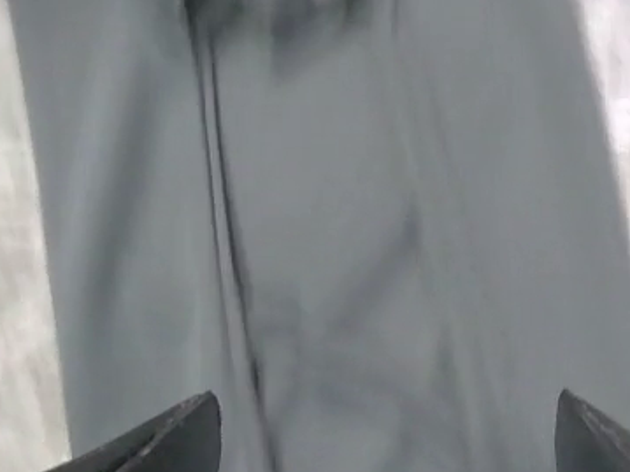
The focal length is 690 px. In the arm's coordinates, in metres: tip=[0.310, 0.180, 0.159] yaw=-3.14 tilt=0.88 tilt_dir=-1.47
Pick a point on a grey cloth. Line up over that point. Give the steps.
Grey cloth: pixel (353, 228)
Spot straight below the gripper: (440, 368)
Error right in the picture ≈ -0.037 m
Error up in the picture ≈ 0.059 m
Picture right, in the arm's axes = (cos(yaw), sin(yaw)) = (cos(-3.14), sin(-3.14)) = (-1.000, -0.002)
Picture up, in the arm's axes = (-sin(yaw), cos(yaw)) = (0.002, -1.000)
Move = error right · picture right + error up · picture up = -0.037 · (-1.000, -0.002) + 0.059 · (0.002, -1.000) = (0.037, -0.059) m
Target = tip + move = (0.310, 0.180) + (0.037, -0.059) = (0.347, 0.121) m
Length of the move = √(0.037² + (-0.059)²) = 0.070 m
Lined up to begin with (within 0.02 m)? 0.070 ≥ 0.02, so no
